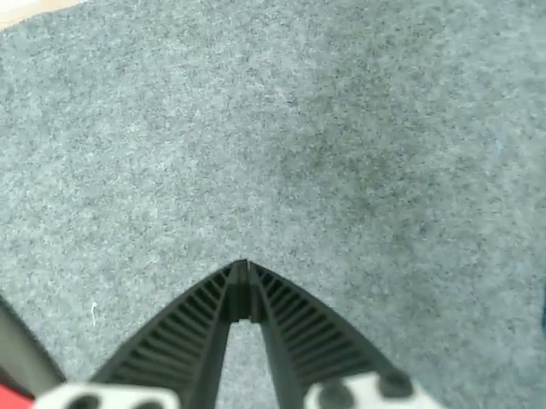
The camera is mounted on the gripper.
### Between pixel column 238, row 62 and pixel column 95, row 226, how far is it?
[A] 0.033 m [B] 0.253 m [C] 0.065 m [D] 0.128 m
D

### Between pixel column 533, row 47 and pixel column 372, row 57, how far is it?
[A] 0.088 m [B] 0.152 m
A

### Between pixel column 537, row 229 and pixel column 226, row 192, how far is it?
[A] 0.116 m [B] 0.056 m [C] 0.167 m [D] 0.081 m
C

